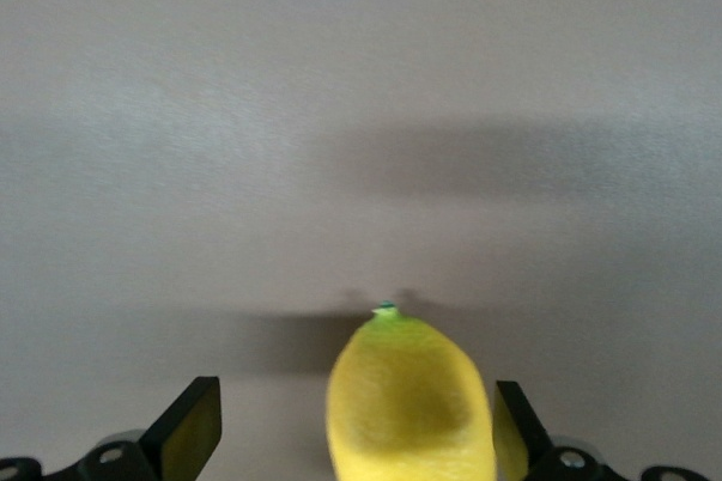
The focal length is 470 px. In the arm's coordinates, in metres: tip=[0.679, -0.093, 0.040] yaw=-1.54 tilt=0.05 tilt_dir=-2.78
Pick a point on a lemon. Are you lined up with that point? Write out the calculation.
Lemon: pixel (408, 420)
Going straight down, the gripper lands at: (357, 403)
Offset right in the image ≈ 0.017 m
Offset up in the image ≈ -0.001 m
Image right, in the arm's axes = (cos(yaw), sin(yaw)) = (cos(-1.54), sin(-1.54)) = (0.031, -1.000)
Image up, in the arm's axes = (-sin(yaw), cos(yaw)) = (1.000, 0.031)
Move = offset right · image right + offset up · image up = 0.017 · (0.031, -1.000) + (-0.001) · (1.000, 0.031) = (0.000, -0.017) m
Target = tip + move = (0.679, -0.093) + (0.000, -0.017) = (0.679, -0.110) m
Distance to move = √(0.000² + (-0.017)²) = 0.017 m
Lined up (within 0.02 m)? 0.017 < 0.02, so yes
